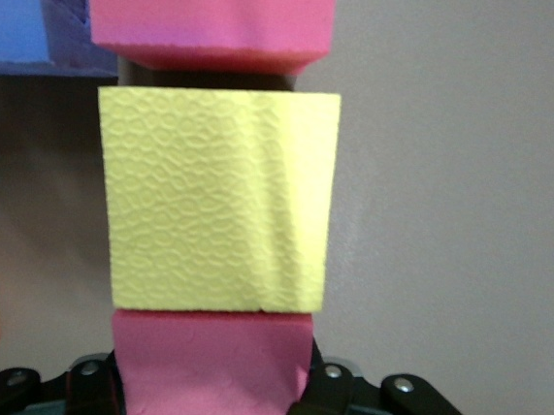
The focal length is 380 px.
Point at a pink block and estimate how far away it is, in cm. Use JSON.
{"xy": [203, 373], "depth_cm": 11.0}
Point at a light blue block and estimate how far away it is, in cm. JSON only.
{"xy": [3, 21], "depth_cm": 8.7}
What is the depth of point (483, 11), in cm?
14.2
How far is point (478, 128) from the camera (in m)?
0.152
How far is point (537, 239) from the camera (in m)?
0.164
